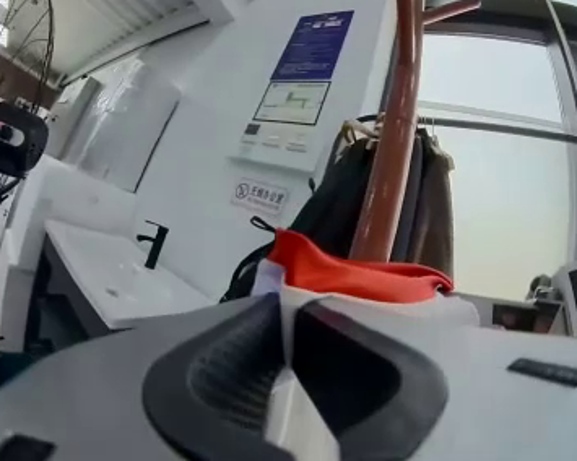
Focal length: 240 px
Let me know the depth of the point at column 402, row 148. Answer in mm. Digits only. 204
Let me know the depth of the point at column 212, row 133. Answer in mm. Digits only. 1071
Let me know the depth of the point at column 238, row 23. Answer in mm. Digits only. 1216
